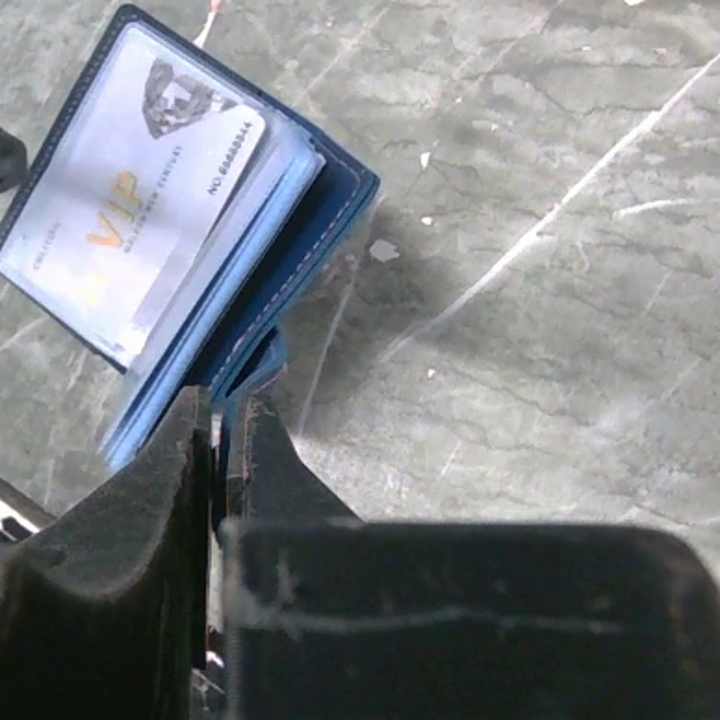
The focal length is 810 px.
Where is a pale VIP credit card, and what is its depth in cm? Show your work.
Pixel: (154, 149)
Edge pixels: (56, 314), (204, 69)
Size in the image = √((204 - 56)² + (314 - 69)²) = 286 px
Actual size ≈ 9.5 cm
Distance from the camera = focal length × actual size / size in the image = 810 × 9.5 / 286 = 26.9 cm
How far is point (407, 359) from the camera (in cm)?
23.6
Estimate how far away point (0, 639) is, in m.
0.033
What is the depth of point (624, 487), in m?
0.214
